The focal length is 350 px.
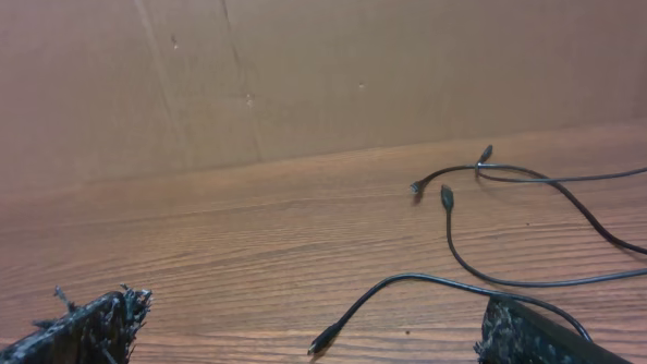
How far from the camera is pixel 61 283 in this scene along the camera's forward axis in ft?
1.379

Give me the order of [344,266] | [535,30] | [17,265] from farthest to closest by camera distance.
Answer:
[535,30] > [17,265] > [344,266]

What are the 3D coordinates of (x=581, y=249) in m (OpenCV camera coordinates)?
(0.244, 0.064, 0.338)

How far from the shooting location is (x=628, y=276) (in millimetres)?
304

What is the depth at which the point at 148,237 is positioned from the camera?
1.576ft

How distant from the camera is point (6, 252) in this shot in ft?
1.664

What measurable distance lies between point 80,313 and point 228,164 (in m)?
0.606

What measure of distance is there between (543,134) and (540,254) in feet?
0.997

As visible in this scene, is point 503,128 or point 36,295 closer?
point 36,295

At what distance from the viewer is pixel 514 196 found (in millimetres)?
430

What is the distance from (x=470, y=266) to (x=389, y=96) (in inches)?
12.92

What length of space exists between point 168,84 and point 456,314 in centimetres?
56.3

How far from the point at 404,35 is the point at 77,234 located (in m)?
0.580

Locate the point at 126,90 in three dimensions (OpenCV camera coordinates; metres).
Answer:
(-0.352, -0.162, 0.616)

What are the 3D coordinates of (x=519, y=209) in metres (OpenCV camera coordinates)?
(0.223, 0.031, 0.406)

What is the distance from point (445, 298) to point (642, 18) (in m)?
0.520

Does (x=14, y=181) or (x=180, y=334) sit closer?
(x=180, y=334)

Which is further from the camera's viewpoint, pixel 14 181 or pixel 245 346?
pixel 14 181

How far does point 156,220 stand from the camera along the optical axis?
0.518 m

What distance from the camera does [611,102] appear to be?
560 mm

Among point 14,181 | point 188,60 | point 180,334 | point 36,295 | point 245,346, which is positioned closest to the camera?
point 245,346

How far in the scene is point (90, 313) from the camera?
74 mm

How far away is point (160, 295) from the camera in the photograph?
1.224 ft
